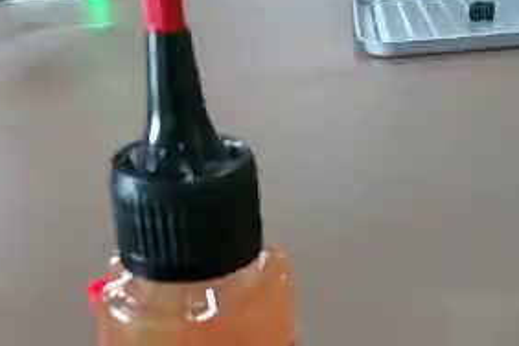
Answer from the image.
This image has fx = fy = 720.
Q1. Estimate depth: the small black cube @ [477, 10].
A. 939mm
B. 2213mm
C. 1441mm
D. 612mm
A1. D.

